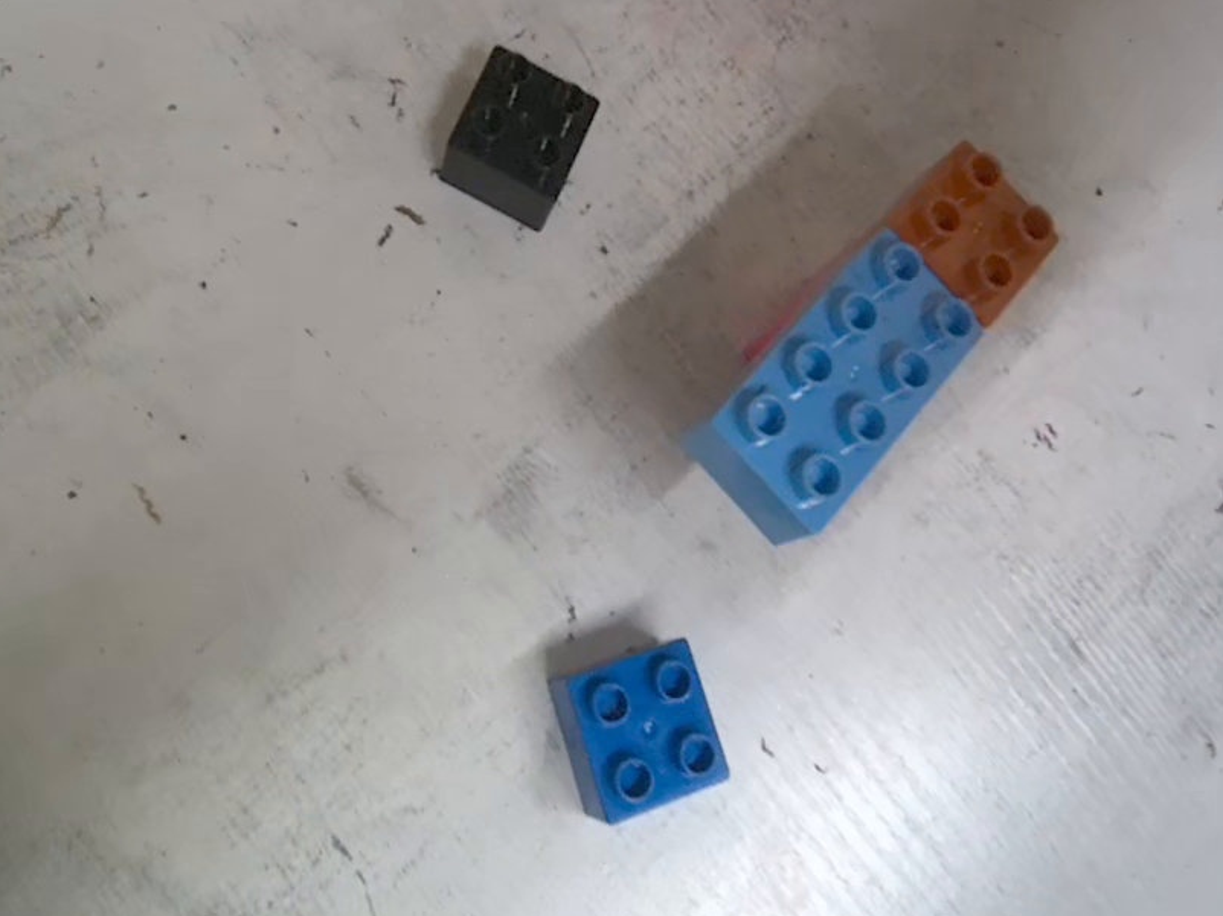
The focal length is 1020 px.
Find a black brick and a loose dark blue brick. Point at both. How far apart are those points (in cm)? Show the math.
Black brick: pixel (520, 136), depth ≈ 26.1 cm
Loose dark blue brick: pixel (638, 733), depth ≈ 23.3 cm
Offset in the image plane ≈ 13.8 cm
Depth offset = 26.1 − 23.3 = 2.8 cm
Straight-line distance = √(offset in the image plane² + depth offset²) = √(13.8² + 2.8²) = 14.1 cm
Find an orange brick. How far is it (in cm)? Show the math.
Position in the image: (975, 230)
Edge pixels: (924, 177), (1028, 282)
Size in pixels = √((1028 − 924)² + (282 − 177)²) = 148 px
Actual size ≈ 3.2 cm
Depth = focal length × actual size / size in pixels = 1020 × 3.2 / 148 = 22.1 cm
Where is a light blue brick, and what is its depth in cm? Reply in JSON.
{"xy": [841, 387], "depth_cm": 21.7}
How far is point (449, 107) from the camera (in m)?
0.281
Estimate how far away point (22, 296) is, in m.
0.250
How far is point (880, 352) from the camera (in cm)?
22.1
